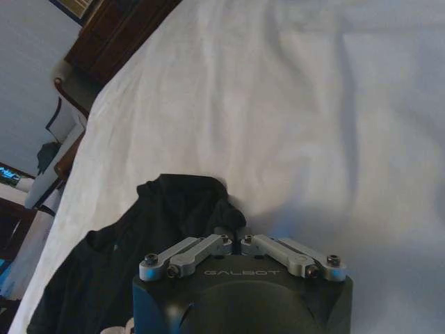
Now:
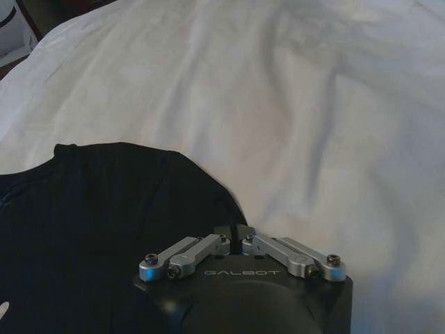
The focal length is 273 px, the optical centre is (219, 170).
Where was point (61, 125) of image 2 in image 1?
[134, 173]
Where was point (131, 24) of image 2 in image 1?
[153, 69]
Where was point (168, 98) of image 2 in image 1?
[208, 116]
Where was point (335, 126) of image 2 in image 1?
[357, 79]
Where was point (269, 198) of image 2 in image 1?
[321, 162]
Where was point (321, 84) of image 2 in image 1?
[332, 49]
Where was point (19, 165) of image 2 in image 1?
[116, 215]
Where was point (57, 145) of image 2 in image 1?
[137, 187]
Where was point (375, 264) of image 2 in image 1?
[430, 179]
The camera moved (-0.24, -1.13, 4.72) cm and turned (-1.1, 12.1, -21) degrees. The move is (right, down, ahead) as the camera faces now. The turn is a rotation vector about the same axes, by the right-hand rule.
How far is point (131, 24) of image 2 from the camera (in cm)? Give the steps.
In image 1: (153, 69)
Lens distortion: small
Without the rotation = (153, 69) rotated by (1.1, -12.1, 21) degrees = (134, 28)
Disparity in y = 28 - 24 = 4 px, too small to triangulate
Estimated depth: about 75.3 cm
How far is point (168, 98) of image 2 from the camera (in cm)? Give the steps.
In image 1: (208, 116)
Lens distortion: small
Without the rotation = (208, 116) rotated by (1.1, -12.1, 21) degrees = (172, 98)
Disparity in x = 172 - 168 = 4 px, too small to triangulate
Estimated depth: about 38.5 cm
